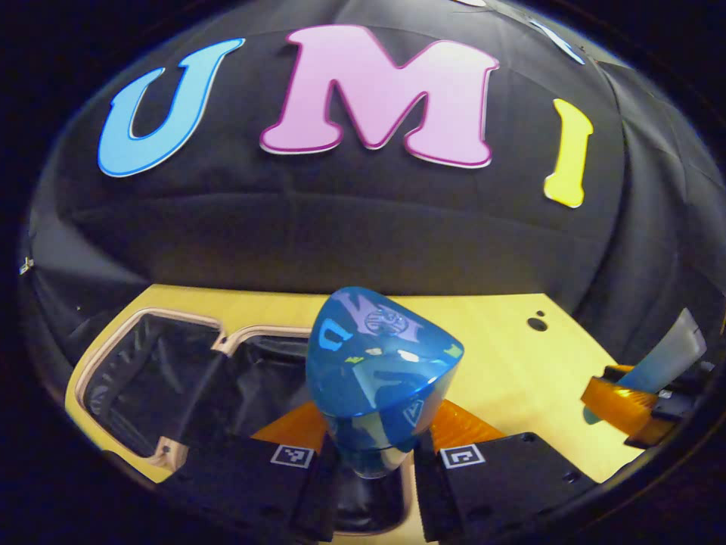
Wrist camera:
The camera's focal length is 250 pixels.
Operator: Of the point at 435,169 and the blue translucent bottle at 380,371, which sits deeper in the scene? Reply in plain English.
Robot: As for the point at 435,169 and the blue translucent bottle at 380,371, the farther away is the point at 435,169.
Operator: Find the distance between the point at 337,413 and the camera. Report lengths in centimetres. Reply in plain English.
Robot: Looking through the camera, the point at 337,413 is about 5.7 centimetres away.
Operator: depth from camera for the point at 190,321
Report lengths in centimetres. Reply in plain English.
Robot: The range from the camera to the point at 190,321 is 30.6 centimetres.
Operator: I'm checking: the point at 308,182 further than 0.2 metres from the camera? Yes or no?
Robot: Yes.
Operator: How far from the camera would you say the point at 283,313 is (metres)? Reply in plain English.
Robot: Seen from the camera, the point at 283,313 lies at a depth of 0.431 metres.
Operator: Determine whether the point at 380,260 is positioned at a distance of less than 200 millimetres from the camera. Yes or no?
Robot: No.
